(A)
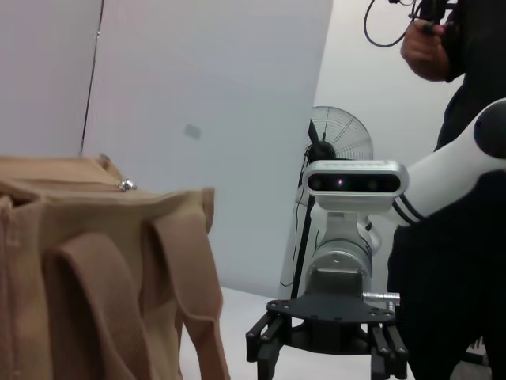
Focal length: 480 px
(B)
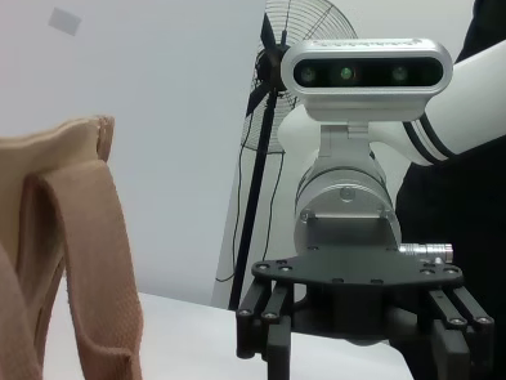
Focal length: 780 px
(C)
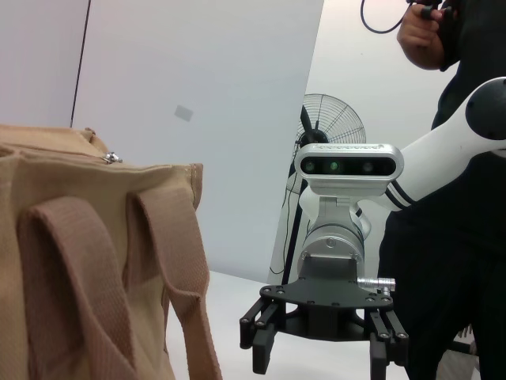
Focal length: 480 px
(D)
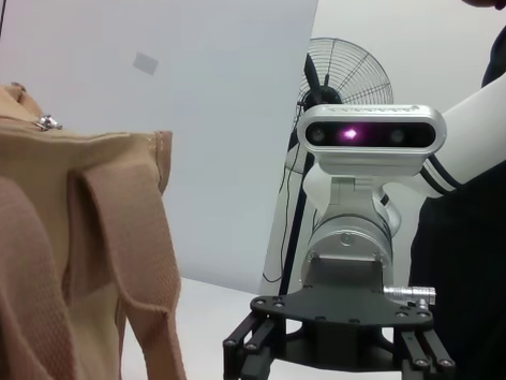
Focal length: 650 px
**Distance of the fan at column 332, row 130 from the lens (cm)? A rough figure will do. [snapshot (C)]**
190

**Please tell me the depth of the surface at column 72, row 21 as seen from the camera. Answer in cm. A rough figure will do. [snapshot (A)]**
81

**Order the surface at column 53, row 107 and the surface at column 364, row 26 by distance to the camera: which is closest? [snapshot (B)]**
surface at column 53, row 107

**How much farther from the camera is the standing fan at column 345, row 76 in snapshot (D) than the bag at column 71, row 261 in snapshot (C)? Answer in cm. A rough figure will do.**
175

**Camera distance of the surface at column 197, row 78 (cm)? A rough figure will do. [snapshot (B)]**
86

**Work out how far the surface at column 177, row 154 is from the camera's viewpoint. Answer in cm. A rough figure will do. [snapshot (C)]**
90

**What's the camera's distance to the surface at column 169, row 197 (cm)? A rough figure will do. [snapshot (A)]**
27

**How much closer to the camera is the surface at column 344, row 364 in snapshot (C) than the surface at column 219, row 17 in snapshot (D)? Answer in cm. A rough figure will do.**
26

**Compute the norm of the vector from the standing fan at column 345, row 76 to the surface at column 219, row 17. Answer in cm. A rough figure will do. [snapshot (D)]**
109

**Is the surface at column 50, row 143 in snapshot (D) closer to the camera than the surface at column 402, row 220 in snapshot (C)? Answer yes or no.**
Yes.

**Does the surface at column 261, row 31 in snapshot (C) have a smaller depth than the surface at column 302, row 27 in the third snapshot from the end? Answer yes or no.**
Yes.

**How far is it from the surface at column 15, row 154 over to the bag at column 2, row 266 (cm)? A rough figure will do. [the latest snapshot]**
4

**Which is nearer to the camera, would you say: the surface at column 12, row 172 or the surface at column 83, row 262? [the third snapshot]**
surface at column 12, row 172

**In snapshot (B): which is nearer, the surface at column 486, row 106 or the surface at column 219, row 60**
surface at column 486, row 106

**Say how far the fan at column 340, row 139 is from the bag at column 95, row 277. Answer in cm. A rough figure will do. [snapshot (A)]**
180

